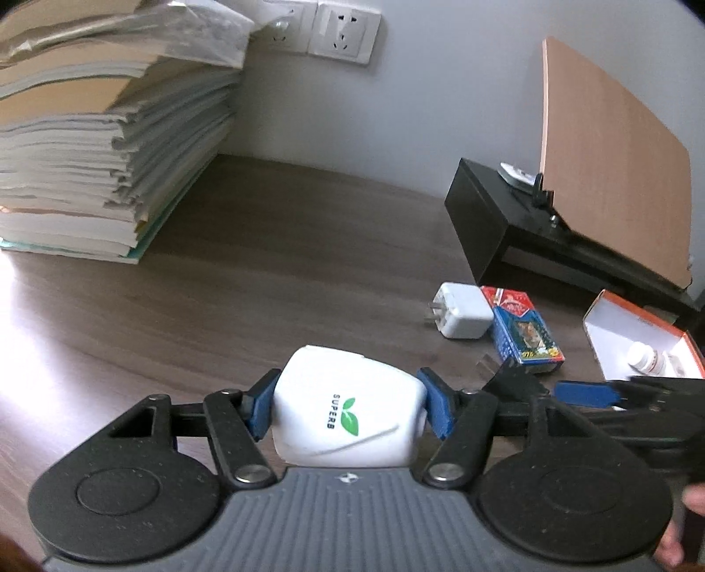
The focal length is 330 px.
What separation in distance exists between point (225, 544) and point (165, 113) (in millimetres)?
278

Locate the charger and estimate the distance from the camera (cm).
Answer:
[463, 310], 24.1 cm

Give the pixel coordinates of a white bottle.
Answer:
[645,359]

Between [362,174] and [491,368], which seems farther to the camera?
[362,174]

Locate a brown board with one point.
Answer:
(612, 159)

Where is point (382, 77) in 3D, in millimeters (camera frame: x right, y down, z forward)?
(41, -297, 364)

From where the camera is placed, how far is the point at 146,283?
22.5cm

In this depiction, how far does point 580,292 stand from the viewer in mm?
368

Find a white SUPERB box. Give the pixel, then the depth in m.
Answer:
[347,409], 0.112 m

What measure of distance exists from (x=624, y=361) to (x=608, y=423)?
25.5 cm

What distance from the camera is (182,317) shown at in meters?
0.212

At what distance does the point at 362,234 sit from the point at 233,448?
0.292 meters

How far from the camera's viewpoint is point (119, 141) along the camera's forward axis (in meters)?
0.164

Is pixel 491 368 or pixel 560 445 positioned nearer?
pixel 560 445

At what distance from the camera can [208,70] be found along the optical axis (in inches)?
10.26

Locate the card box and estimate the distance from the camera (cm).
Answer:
(521,330), 25.3 cm

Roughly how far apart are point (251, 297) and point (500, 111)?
416 mm

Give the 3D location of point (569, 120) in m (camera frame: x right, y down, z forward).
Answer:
(0.258, -0.213, 0.282)

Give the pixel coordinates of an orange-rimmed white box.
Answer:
(638, 334)

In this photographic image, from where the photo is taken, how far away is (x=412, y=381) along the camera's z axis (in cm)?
11.9

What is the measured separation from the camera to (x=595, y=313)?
0.307m

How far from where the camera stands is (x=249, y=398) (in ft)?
0.344

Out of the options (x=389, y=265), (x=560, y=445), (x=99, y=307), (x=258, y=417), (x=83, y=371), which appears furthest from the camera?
(x=389, y=265)
